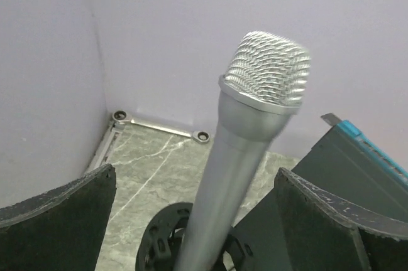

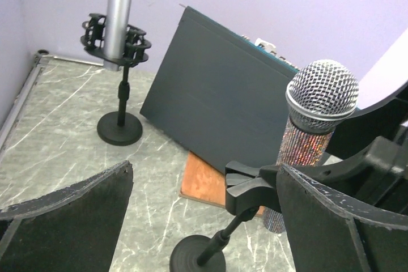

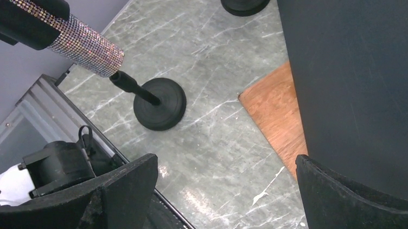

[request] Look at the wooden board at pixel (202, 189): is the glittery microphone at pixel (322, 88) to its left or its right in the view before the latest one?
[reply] right
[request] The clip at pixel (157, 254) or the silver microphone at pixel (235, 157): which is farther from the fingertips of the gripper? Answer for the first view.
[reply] the clip
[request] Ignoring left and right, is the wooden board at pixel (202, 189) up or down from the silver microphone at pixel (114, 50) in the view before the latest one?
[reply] down
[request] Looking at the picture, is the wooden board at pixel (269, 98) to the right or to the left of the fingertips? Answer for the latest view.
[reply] right
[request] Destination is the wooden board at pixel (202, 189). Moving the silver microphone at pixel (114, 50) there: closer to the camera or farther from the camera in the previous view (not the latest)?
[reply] farther
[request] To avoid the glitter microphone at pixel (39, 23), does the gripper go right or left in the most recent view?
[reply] right
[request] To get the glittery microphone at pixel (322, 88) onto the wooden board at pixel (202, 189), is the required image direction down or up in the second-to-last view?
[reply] down
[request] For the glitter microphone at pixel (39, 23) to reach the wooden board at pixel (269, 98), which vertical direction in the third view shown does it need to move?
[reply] down
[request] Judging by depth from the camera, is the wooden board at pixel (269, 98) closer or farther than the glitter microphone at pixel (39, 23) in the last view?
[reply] farther
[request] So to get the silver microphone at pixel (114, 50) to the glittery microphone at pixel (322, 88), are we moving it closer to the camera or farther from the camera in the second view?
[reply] closer
